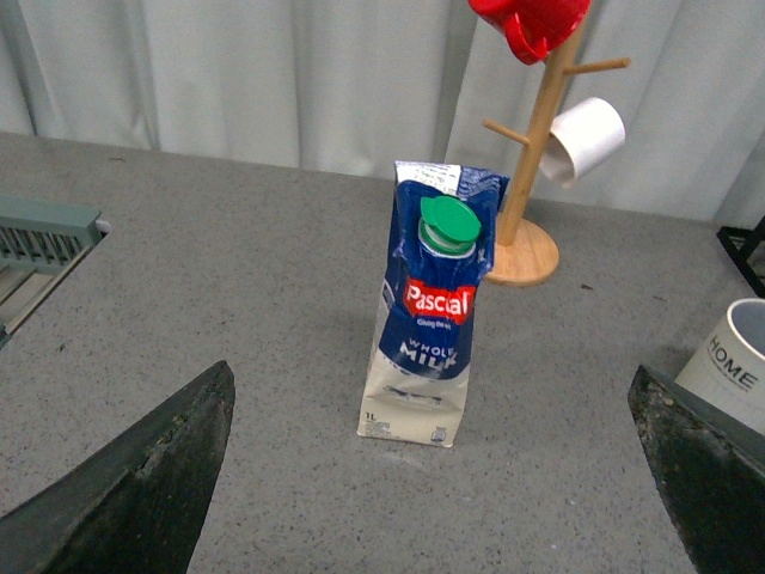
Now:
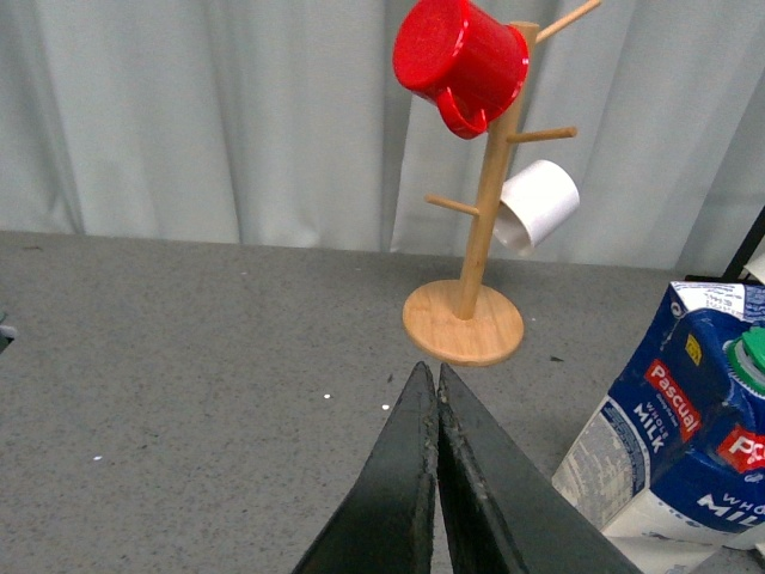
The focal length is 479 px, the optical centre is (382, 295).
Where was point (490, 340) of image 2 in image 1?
[527, 265]
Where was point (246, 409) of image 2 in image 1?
[308, 302]
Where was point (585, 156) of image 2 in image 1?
[636, 99]
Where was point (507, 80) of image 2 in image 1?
[569, 11]
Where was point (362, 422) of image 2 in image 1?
hidden
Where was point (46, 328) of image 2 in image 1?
[134, 225]
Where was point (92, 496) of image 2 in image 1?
[183, 355]
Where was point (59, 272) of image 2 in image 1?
[141, 180]
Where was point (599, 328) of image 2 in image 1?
[630, 265]
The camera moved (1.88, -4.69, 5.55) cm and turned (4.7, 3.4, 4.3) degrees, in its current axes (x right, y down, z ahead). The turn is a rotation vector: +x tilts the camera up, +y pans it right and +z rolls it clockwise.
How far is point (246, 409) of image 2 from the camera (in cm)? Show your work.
Same point in image 1: (308, 302)
Lens distortion: small
Without the rotation = (308, 302) rotated by (-4.7, -3.4, -4.3) degrees = (280, 348)
Parallax in y = 348 − 409 = -61 px
Pixels from centre = 348 − 295 = 53 px
Depth = (focal length × move down − pixels from centre × move ahead) ÷ parallax = (479 × (-4.69) − 53 × 5.55) ÷ (-61) = (-2246.51 − 294.15) ÷ (-61) = -2540.66 ÷ (-61) = 41.7 cm
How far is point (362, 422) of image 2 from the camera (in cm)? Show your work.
Same point in image 1: hidden, so can't triangulate
Depth ≈ 41.0 cm
